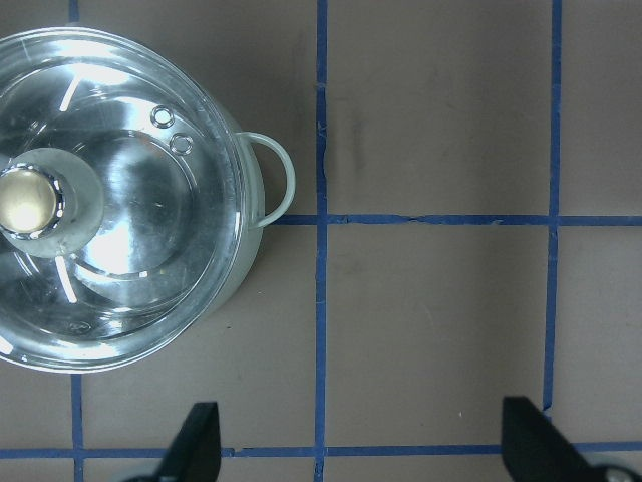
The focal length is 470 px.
The gripper is lined up with the lid at column 121, row 176 once it moves seven inches left and three inches up.
The fingertips would draw level with the lid at column 121, row 176 after a forward move of ten inches.
